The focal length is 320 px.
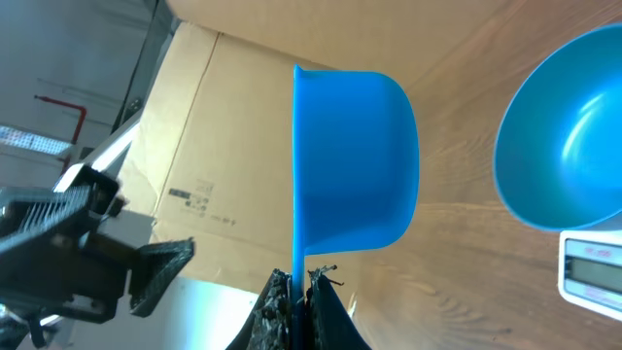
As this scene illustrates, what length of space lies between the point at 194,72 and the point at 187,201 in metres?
0.360

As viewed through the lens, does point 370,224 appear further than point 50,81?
No

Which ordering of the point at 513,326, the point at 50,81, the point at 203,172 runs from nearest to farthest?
the point at 513,326, the point at 203,172, the point at 50,81

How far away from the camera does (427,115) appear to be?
0.801 metres

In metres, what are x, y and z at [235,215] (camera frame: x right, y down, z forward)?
(-0.198, 0.115, 0.863)

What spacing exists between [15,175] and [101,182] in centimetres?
317.9

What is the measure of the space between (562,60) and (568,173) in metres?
0.111

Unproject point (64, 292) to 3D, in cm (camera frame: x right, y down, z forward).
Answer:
(-18.6, 9.1, 23.8)

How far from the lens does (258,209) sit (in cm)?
87.3

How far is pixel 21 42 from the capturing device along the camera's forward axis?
2.773 meters

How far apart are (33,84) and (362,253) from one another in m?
3.351

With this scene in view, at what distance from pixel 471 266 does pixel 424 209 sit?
0.215m

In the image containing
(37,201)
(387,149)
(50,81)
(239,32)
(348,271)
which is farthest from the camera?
(50,81)

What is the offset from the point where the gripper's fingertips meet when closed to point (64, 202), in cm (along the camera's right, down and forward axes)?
(-16.1, -1.5, 11.2)

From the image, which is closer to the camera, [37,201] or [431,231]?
[37,201]

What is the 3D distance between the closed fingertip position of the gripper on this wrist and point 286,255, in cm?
81.2

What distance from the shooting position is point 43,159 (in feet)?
8.626

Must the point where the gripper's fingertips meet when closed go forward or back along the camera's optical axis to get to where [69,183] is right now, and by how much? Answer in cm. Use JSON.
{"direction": "forward", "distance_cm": 18.4}

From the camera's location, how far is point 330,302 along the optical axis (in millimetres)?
72

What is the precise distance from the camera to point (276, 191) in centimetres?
88.5

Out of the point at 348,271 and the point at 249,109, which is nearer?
the point at 249,109

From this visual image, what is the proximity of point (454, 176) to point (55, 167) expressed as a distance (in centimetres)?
316.7

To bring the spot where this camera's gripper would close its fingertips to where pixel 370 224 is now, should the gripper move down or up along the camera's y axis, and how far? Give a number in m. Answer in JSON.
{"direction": "up", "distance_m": 0.020}

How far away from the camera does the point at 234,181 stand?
2.851 ft

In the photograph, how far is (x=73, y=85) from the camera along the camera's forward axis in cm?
289.8

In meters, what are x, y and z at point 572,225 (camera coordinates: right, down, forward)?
(0.216, 0.042, 0.255)

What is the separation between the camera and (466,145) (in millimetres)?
582
